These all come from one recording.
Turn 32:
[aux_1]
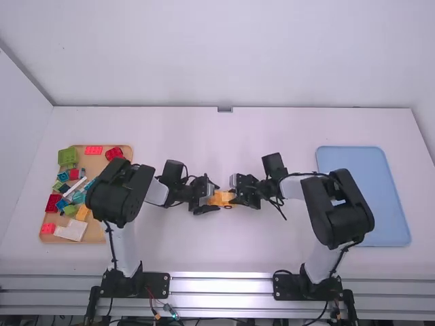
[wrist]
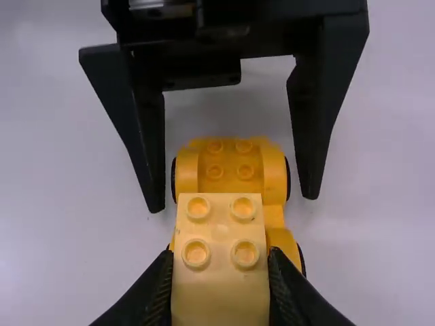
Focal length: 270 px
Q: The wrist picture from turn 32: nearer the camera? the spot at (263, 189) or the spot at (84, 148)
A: the spot at (263, 189)
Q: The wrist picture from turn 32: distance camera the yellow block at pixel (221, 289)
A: 0.083 m
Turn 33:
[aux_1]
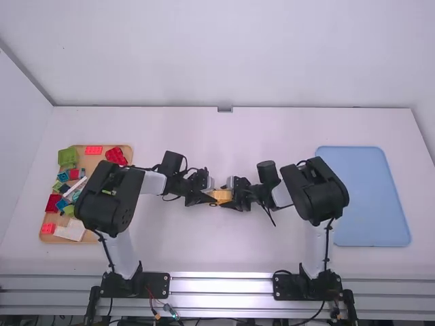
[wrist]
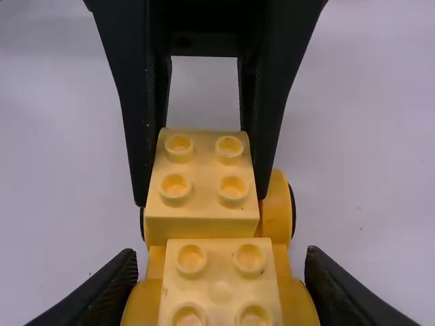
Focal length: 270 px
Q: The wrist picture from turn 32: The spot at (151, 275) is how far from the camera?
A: 0.072 m
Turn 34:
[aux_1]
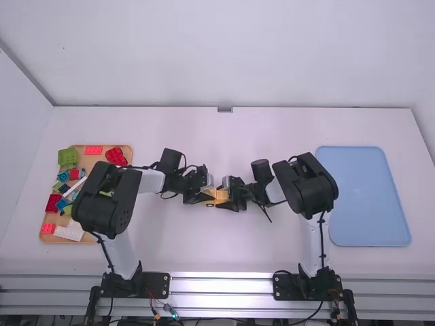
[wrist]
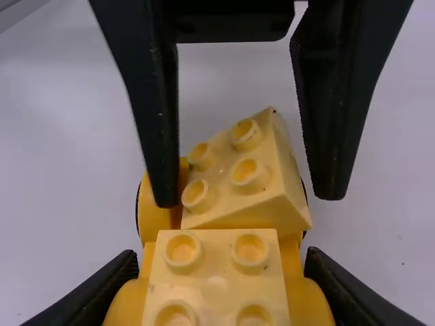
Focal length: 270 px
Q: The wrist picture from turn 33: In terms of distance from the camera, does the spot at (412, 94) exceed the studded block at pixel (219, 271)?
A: yep
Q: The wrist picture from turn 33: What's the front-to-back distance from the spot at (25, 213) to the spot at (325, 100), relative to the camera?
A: 0.061 m
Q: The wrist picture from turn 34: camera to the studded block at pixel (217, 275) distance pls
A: 0.063 m
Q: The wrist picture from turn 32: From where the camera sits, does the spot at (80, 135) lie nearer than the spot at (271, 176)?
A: nope
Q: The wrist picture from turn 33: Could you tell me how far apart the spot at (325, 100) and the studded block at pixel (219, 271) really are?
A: 0.159 m
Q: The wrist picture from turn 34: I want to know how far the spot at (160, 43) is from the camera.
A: 0.066 m
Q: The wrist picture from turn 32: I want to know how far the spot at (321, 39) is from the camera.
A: 0.105 m
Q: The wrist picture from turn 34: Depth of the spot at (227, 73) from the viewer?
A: 0.209 m
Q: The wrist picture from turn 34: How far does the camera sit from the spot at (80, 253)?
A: 0.111 m
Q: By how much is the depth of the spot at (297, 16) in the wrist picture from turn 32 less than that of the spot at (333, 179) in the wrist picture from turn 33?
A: 0.039 m
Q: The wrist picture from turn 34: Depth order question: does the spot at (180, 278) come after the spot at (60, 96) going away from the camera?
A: nope
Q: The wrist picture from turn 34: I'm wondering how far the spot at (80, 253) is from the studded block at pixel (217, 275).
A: 0.076 m
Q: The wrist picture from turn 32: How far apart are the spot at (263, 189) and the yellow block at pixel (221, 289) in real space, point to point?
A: 0.058 m
